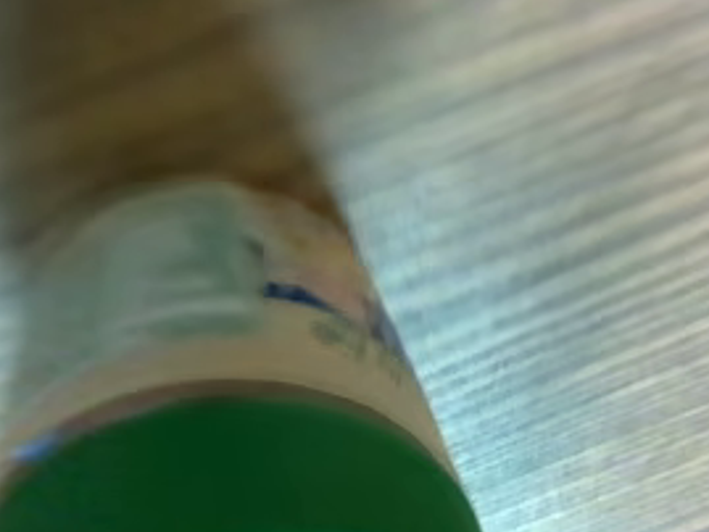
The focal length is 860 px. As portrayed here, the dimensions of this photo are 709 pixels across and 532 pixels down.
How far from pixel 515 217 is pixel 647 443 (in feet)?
0.241

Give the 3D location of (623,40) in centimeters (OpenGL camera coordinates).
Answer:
(4.4, 3.7, -15.1)

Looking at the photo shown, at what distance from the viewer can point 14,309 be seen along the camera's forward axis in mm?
151

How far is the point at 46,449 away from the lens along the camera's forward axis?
96 millimetres

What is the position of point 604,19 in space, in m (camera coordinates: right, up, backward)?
(0.040, 0.040, -0.148)

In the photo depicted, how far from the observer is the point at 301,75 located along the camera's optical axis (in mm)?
141

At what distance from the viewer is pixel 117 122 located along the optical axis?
138 mm

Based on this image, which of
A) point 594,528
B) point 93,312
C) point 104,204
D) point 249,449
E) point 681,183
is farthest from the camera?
point 594,528

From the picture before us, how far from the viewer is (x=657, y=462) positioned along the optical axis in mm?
207

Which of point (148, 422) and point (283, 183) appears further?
point (283, 183)

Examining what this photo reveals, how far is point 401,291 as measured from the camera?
0.548 ft

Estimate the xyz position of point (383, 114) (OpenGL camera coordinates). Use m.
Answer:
(0.004, 0.025, -0.148)

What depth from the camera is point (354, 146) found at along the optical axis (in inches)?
5.89

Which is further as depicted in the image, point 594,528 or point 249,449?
point 594,528

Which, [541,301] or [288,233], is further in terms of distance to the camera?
[541,301]

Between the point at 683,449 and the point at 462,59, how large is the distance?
11.4 centimetres

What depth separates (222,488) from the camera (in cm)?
8.3

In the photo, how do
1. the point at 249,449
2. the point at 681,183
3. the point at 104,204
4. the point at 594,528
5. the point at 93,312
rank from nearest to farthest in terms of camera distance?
the point at 249,449 < the point at 93,312 < the point at 104,204 < the point at 681,183 < the point at 594,528

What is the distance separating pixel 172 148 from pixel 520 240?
2.67 inches

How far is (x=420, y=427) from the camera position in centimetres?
10.8

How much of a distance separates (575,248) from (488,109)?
0.118 ft

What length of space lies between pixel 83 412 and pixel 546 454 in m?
0.128
